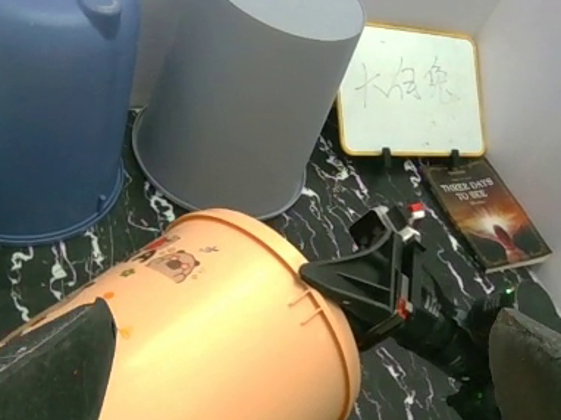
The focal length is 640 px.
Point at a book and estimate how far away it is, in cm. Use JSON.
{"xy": [480, 206], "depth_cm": 103.1}
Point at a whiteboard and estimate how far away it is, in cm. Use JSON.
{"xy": [407, 100], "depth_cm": 102.7}
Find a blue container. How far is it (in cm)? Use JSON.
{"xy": [22, 15], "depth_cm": 51.8}
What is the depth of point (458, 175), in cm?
106.6
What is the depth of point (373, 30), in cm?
100.4
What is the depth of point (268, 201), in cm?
83.1
